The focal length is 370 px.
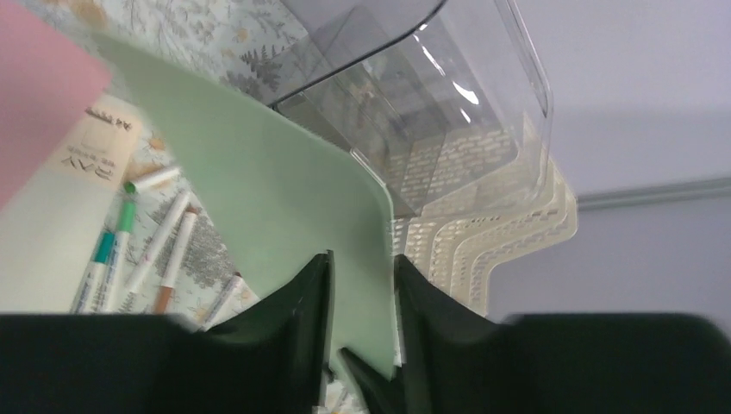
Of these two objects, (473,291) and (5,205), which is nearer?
(5,205)

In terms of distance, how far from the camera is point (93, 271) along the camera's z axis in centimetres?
35.1

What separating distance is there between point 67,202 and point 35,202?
2.2cm

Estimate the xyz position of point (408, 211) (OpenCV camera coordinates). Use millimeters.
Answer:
(57, 1, 517)

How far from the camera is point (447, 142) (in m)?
0.390

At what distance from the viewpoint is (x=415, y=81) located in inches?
13.08

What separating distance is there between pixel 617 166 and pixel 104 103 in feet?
2.808

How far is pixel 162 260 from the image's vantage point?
0.407 meters

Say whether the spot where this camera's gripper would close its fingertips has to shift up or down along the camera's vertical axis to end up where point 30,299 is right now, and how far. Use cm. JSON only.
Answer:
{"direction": "down", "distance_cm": 5.6}

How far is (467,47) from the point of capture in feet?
1.081

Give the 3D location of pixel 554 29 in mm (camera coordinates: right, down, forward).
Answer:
(269, -259, 526)

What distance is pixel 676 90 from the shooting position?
569 mm

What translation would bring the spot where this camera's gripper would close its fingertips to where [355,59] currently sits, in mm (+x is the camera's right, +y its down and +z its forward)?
(-8, -151, 174)

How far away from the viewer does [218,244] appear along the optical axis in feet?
1.511

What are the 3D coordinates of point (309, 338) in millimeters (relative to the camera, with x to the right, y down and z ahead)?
(-17, 39, 113)

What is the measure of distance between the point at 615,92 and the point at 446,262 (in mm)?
406

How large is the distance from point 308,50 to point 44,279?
0.357 meters

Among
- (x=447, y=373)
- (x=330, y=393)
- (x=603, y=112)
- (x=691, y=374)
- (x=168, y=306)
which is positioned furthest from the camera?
(x=603, y=112)

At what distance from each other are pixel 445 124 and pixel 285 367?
32.6 cm

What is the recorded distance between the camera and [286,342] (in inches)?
3.22

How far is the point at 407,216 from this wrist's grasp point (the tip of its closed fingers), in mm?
385

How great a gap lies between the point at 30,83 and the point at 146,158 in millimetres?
112

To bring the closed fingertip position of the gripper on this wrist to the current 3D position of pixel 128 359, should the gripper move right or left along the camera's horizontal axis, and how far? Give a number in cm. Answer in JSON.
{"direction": "left", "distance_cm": 2.0}

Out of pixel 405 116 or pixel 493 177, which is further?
pixel 493 177

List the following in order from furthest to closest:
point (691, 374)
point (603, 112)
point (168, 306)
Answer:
1. point (603, 112)
2. point (168, 306)
3. point (691, 374)

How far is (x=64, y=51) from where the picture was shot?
13.72 inches

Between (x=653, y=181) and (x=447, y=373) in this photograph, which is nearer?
(x=447, y=373)
